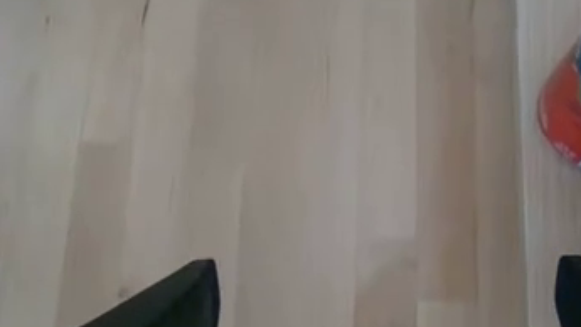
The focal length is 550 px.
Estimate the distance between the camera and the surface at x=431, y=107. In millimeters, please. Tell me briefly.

The surface at x=431, y=107 sits about 451 millimeters away.

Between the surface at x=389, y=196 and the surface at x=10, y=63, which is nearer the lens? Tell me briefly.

The surface at x=389, y=196 is nearer.

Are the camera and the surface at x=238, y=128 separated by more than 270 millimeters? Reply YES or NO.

YES.

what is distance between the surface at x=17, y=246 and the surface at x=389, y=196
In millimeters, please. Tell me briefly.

Straight line: 303 millimeters.

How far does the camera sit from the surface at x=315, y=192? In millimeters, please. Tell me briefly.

Depth: 441 millimeters.

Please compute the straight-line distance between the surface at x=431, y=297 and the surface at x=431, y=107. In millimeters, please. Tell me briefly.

155 millimeters or so.

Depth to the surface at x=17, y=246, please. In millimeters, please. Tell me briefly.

Close to 456 millimeters.

